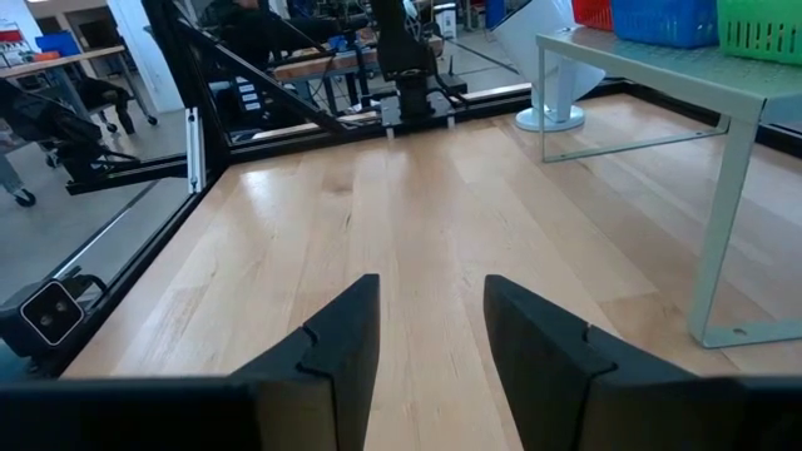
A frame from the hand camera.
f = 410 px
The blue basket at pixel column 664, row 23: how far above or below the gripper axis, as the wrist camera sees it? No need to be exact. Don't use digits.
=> Up by nine centimetres
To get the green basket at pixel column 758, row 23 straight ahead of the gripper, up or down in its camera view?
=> Up
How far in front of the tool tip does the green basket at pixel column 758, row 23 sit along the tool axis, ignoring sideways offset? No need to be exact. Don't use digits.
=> Fourteen centimetres
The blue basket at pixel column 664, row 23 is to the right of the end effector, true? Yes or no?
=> Yes
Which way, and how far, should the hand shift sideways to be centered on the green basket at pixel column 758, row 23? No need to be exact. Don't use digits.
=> Right by eighteen centimetres
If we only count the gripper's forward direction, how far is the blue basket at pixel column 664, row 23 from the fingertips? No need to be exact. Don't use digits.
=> Twenty-two centimetres
